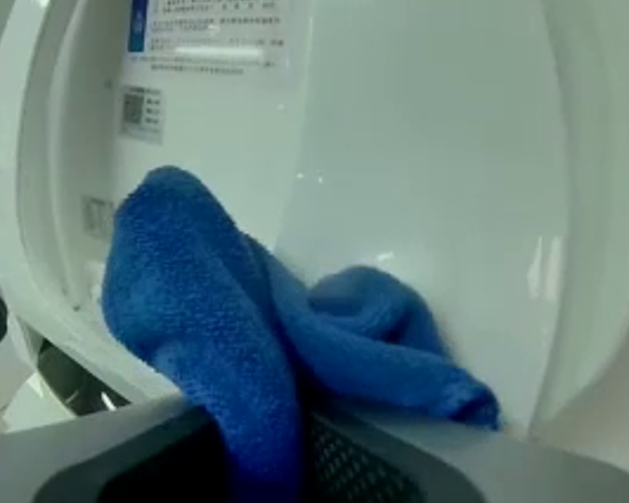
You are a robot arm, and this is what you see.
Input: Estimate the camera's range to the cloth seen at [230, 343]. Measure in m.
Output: 0.082 m.
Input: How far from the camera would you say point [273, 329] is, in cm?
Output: 9.4 cm.
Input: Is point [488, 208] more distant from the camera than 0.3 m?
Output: No.
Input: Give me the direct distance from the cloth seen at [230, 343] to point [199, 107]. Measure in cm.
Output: 17.9 cm.
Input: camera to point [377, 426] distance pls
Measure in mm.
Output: 80 mm.
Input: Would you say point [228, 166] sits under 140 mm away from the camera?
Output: No.
